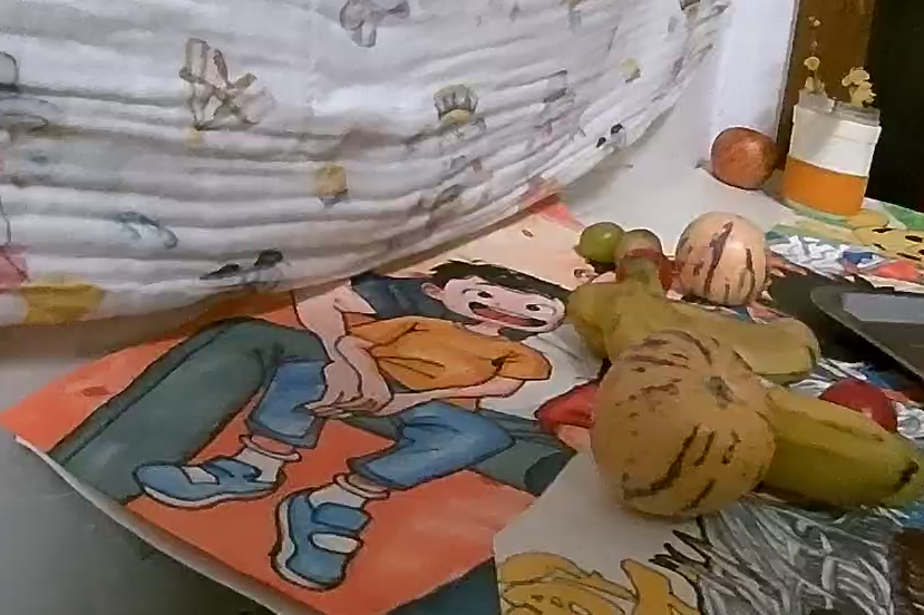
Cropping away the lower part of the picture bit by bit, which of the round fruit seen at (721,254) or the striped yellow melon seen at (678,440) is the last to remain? the round fruit
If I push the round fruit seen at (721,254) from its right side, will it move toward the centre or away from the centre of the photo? toward the centre
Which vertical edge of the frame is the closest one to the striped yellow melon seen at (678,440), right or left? right
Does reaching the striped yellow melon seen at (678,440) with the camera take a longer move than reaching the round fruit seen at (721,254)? no
